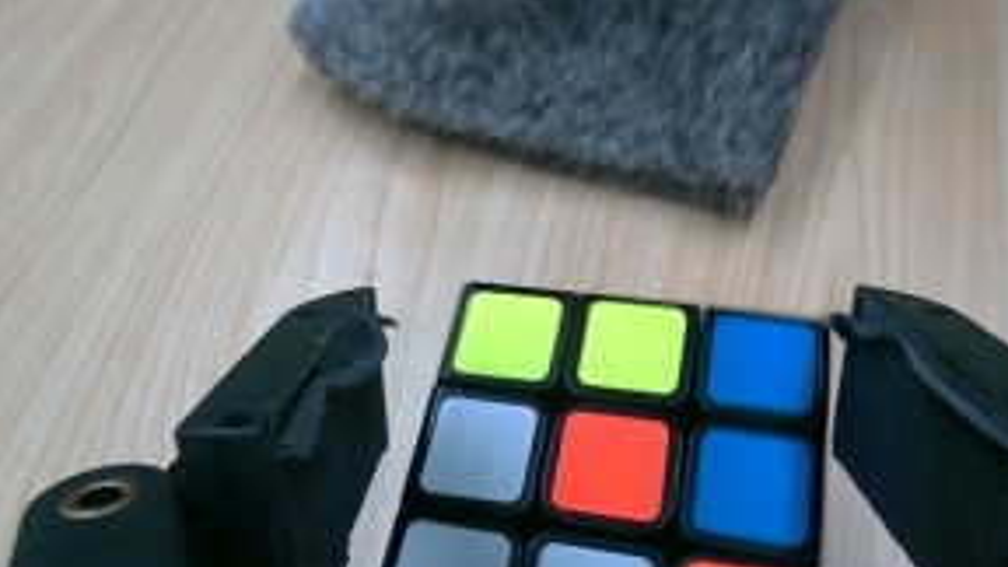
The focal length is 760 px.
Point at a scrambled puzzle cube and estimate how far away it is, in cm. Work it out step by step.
Position in the image: (610, 505)
Edges: (404, 488), (818, 533)
Apparent size = √((818 - 404)² + (533 - 488)²) = 416 px
Physical size ≈ 5.7 cm
Depth = focal length × physical size / apparent size = 760 × 5.7 / 416 = 10.4 cm
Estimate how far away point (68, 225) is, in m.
0.21
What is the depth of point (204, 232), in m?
0.21
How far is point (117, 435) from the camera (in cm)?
17.7
